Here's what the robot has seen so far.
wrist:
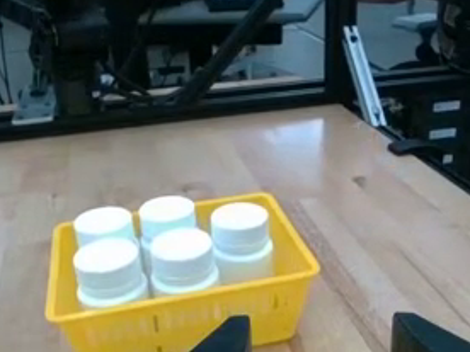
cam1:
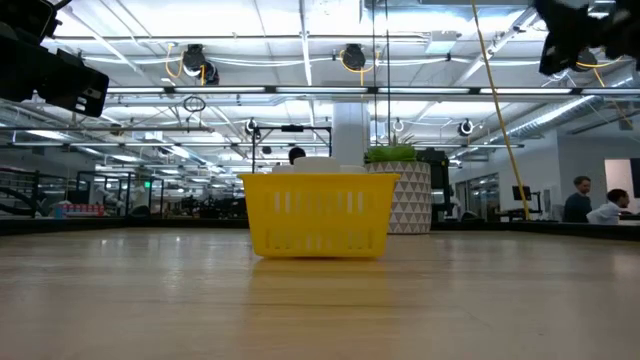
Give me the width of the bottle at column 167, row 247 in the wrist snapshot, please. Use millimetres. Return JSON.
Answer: {"answer_mm": 35}
